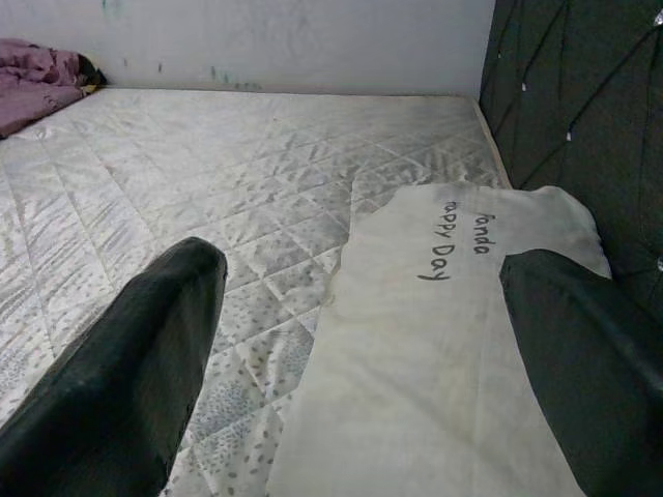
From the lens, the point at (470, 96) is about 127.5 cm away.
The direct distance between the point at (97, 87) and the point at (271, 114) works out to 67.0 cm.
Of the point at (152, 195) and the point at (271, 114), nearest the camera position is the point at (152, 195).
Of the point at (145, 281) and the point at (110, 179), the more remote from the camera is the point at (110, 179).
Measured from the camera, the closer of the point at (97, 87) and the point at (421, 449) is the point at (421, 449).
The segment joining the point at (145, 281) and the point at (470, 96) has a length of 136.0 cm.
